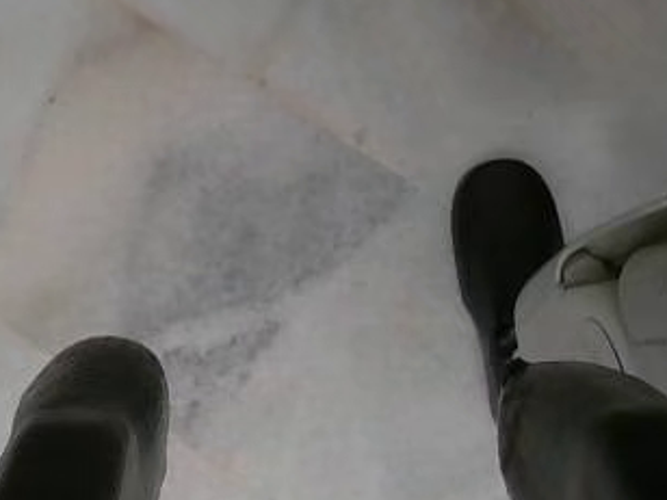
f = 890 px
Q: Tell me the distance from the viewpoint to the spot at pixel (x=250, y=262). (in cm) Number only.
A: 63.6
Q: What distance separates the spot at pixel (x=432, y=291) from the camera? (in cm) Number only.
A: 63.1
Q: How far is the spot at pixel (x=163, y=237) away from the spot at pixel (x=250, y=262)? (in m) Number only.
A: 0.066
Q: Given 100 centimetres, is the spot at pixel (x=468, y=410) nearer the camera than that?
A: Yes
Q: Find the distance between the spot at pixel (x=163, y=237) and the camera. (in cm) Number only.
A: 63.8
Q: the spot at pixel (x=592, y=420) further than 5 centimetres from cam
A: Yes
